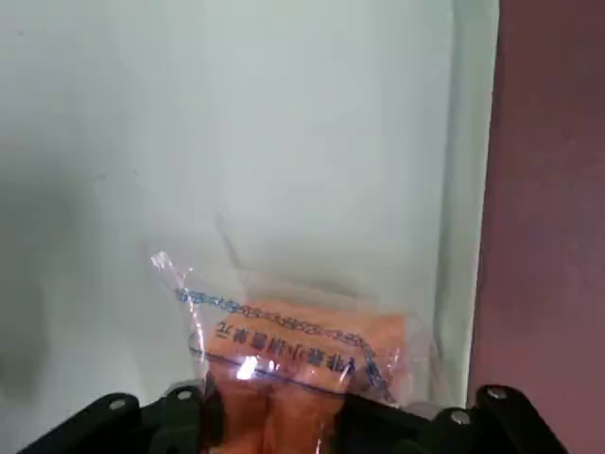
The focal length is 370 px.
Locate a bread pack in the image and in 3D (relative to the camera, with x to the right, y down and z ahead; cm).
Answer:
(293, 365), at (-0.3, 4.4, 11.7)

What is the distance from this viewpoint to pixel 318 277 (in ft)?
0.548

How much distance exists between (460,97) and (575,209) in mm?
71

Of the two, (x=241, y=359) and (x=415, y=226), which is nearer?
(x=241, y=359)

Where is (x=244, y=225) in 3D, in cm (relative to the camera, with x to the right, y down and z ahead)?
(-2.7, -0.1, 16.6)

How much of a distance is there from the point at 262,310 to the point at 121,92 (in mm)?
115

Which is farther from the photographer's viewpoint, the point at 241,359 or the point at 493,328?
the point at 493,328

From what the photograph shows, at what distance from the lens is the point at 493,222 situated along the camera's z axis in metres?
0.162

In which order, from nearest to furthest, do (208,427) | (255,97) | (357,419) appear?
(357,419), (208,427), (255,97)

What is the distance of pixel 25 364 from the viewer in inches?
7.13

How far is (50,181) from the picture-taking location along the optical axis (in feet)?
0.551

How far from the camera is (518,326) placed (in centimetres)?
16.7

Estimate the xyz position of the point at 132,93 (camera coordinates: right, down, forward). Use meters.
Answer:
(-0.075, -0.060, 0.161)

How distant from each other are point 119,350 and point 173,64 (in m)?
0.136

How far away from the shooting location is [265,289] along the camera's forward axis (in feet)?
0.554

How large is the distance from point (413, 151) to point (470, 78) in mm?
37

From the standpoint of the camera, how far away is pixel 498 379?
0.171m

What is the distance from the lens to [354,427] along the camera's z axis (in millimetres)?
84
